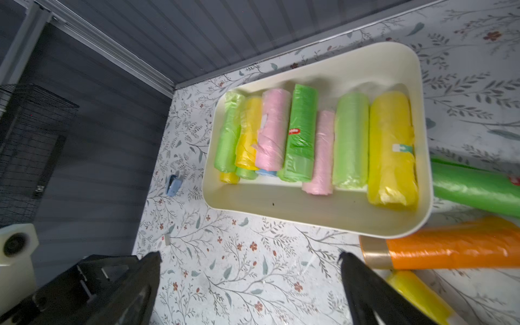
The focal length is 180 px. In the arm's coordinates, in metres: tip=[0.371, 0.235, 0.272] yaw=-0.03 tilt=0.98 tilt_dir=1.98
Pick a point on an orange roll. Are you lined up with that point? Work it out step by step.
Orange roll: pixel (450, 247)
Spot straight below the gripper: (338, 247)
Gap right in the image ≈ 0.123 m
Gap up in the image ≈ 0.005 m
Image right, in the arm's axes = (cos(yaw), sin(yaw)) = (cos(-0.03), sin(-0.03)) = (1.000, -0.030)
Image up, in the arm's axes = (-sin(yaw), cos(yaw)) = (0.030, 1.000)
Move = gap right × image right + gap up × image up = 0.123 × (1.000, -0.030) + 0.005 × (0.030, 1.000) = (0.123, 0.001) m
New position = tip + move = (0.371, 0.235) + (0.123, 0.001) = (0.494, 0.236) m
Distance to move = √(0.123² + 0.001²) = 0.123 m
Lined up (within 0.02 m)? 0.123 ≥ 0.02, so no
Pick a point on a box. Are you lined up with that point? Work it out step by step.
Box: pixel (309, 214)
Spot straight below the gripper: (338, 247)
Gap right in the image ≈ -0.040 m
Gap up in the image ≈ 0.050 m
Image right, in the arm's axes = (cos(yaw), sin(yaw)) = (cos(-0.03), sin(-0.03)) = (1.000, -0.030)
Image up, in the arm's axes = (-sin(yaw), cos(yaw)) = (0.030, 1.000)
Move = gap right × image right + gap up × image up = -0.040 × (1.000, -0.030) + 0.050 × (0.030, 1.000) = (-0.038, 0.051) m
New position = tip + move = (0.371, 0.235) + (-0.038, 0.051) = (0.333, 0.286) m
Distance to move = √((-0.038)² + 0.051²) = 0.064 m
Lined up (within 0.02 m)? 0.064 ≥ 0.02, so no
